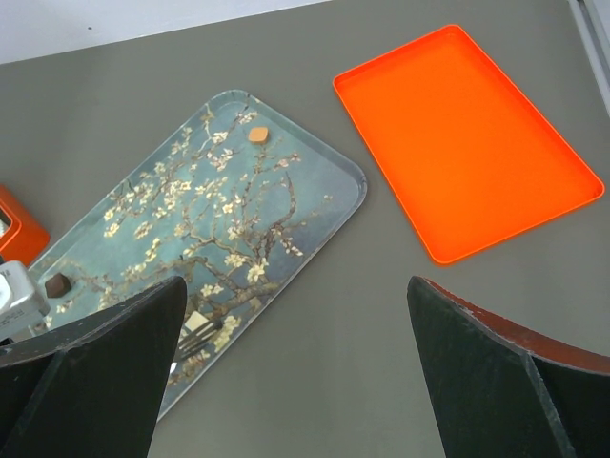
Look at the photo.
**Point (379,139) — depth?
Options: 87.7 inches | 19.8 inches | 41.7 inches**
19.8 inches

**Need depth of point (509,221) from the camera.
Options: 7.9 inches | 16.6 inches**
16.6 inches

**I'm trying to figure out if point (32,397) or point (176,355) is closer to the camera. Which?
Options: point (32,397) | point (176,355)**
point (32,397)

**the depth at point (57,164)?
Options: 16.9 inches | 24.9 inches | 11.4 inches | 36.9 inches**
24.9 inches

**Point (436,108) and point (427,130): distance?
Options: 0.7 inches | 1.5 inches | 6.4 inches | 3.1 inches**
1.5 inches

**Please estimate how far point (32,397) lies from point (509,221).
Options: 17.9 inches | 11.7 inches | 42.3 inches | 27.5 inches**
17.9 inches

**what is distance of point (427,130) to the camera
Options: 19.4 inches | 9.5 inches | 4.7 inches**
19.4 inches

